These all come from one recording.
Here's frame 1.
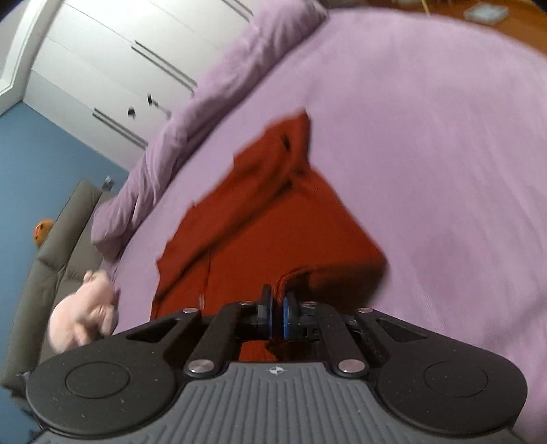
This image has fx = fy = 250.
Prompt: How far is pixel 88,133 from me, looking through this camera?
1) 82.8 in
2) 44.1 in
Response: 1

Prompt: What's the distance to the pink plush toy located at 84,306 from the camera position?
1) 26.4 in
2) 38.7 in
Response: 1

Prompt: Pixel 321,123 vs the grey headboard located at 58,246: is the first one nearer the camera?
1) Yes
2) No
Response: 1

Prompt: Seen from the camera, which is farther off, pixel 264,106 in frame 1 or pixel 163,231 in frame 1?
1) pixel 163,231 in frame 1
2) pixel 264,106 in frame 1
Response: 1

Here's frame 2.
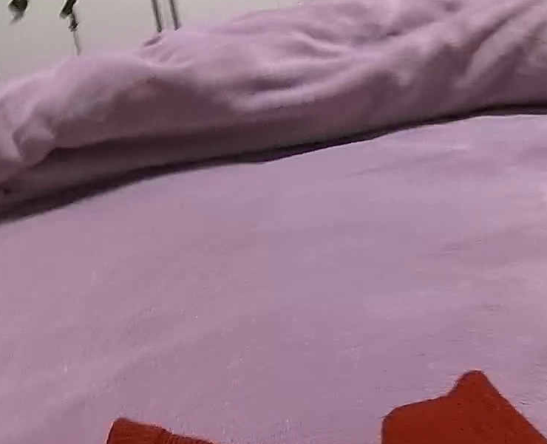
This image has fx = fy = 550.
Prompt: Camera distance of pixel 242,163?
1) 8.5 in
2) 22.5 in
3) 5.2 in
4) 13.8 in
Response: 2

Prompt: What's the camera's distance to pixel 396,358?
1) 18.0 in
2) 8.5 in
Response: 2

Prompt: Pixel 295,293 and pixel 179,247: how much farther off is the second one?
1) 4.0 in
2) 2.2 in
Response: 1

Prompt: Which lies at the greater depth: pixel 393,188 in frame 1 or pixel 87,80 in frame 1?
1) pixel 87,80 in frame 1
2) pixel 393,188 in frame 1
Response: 1

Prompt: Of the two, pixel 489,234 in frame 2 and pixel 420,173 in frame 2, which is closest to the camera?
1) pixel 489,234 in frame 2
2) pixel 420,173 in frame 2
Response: 1

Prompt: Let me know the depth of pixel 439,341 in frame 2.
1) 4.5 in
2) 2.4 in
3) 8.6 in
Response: 3

